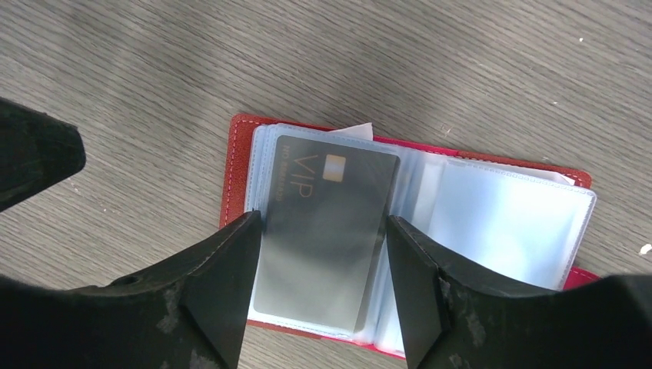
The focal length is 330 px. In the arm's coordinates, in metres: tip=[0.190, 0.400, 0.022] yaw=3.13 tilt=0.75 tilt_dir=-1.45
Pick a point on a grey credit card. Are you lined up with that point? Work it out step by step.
Grey credit card: pixel (331, 188)
Where the gripper would land if lowered vertically: (321, 223)
Offset right in the image ≈ 0.005 m
Offset up in the image ≈ 0.016 m
Image right, in the arm's axes = (cos(yaw), sin(yaw)) = (cos(3.13), sin(3.13)) = (-1.000, 0.012)
Image up, in the arm's axes = (-sin(yaw), cos(yaw)) = (-0.012, -1.000)
Move = offset right * image right + offset up * image up = 0.005 * (-1.000, 0.012) + 0.016 * (-0.012, -1.000) = (-0.005, -0.016) m
Target = tip + move = (0.190, 0.400) + (-0.005, -0.016) = (0.185, 0.384) m
Distance to move = sqrt((-0.005)^2 + (-0.016)^2) = 0.017 m
Lined up (within 0.02 m)? 0.017 < 0.02, so yes
